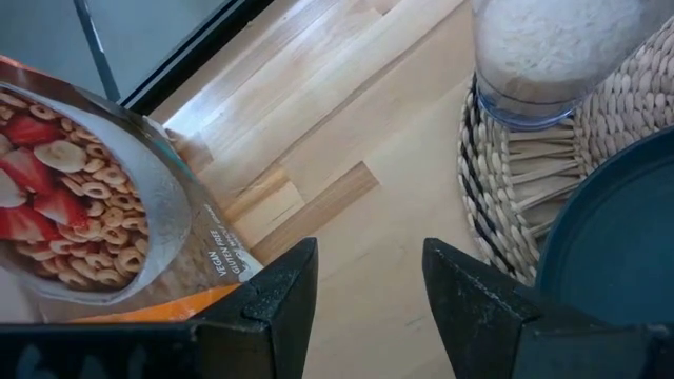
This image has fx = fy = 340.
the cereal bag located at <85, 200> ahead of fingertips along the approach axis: 8 centimeters.
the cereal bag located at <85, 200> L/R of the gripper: Left.
